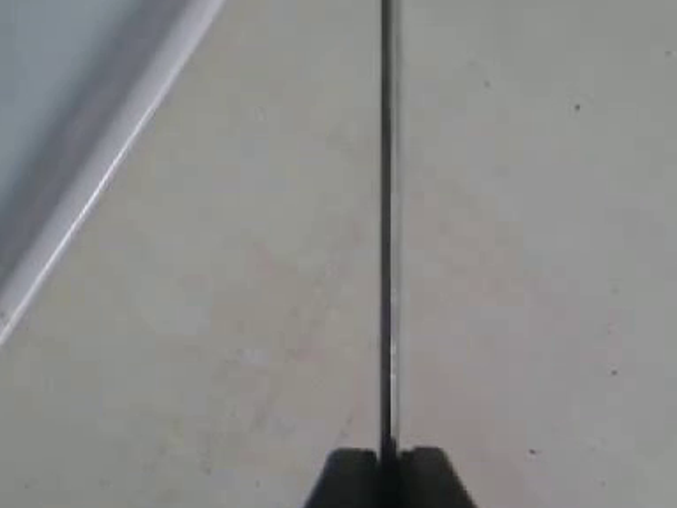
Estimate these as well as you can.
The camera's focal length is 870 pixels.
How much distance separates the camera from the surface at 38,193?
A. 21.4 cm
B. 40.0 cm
A
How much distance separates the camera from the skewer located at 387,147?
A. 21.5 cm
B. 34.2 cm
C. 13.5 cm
A
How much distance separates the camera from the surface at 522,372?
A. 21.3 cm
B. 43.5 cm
A
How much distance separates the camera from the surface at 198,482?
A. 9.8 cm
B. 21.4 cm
B
